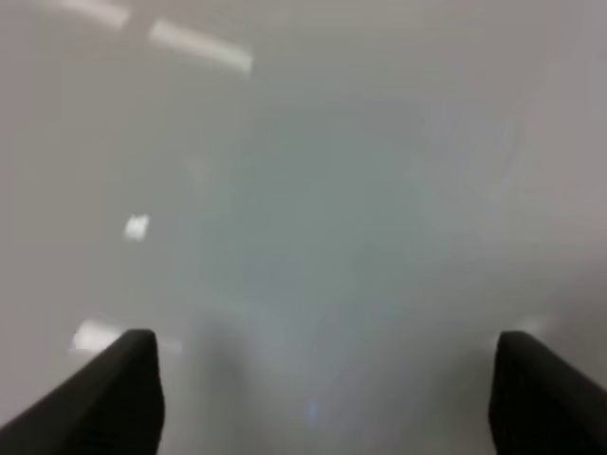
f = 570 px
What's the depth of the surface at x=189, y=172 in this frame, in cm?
52.8 centimetres
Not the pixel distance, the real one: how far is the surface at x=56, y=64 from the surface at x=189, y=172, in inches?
6.0 inches
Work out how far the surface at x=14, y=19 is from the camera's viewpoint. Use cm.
52.0 centimetres
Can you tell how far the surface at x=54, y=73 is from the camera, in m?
0.523 metres
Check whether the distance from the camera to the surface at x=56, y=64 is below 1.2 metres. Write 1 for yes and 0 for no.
1
